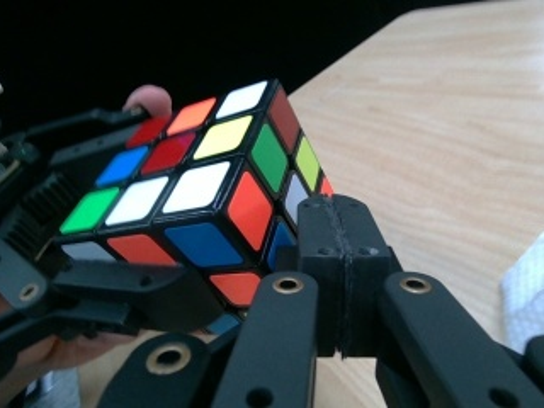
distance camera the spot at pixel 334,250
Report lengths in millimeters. 77
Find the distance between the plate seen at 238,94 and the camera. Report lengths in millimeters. No plate visible.
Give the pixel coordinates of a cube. 194,196
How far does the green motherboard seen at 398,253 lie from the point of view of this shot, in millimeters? Not found.
